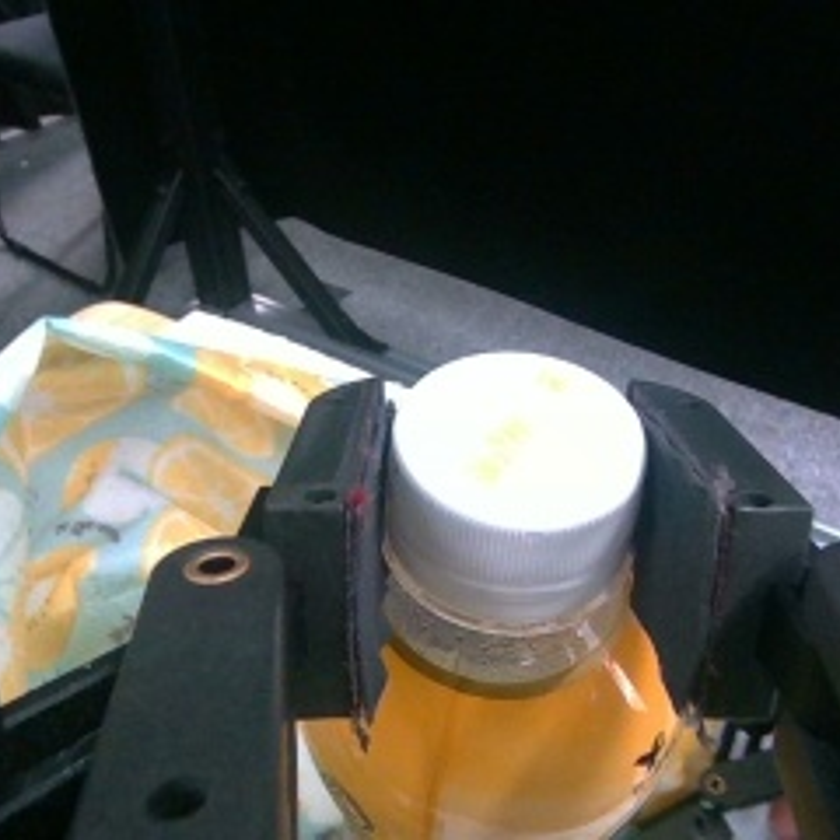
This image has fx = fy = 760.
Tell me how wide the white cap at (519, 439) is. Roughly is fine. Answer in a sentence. A grasp on the white cap at (519, 439) requires a jaw opening of about 3 centimetres.
